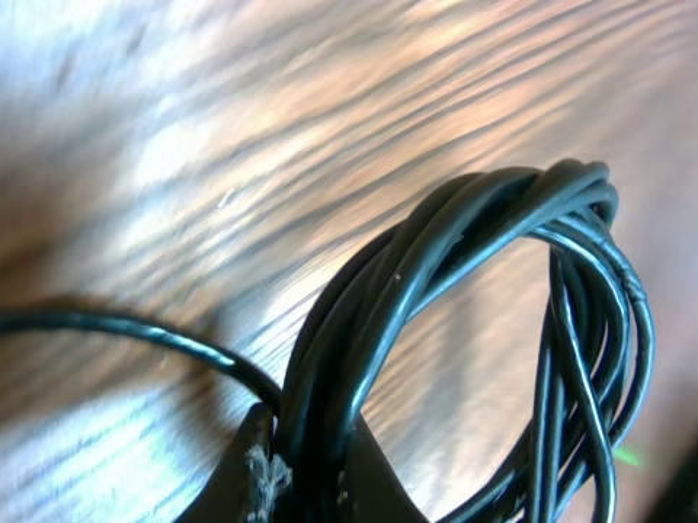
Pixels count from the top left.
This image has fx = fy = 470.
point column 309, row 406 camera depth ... 0.083m
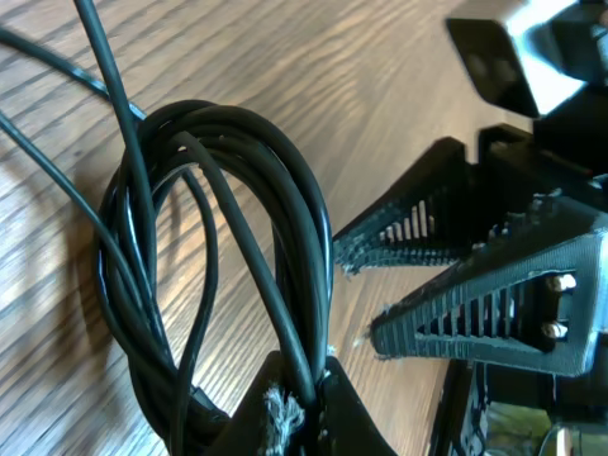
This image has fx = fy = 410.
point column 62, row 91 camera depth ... 0.148m
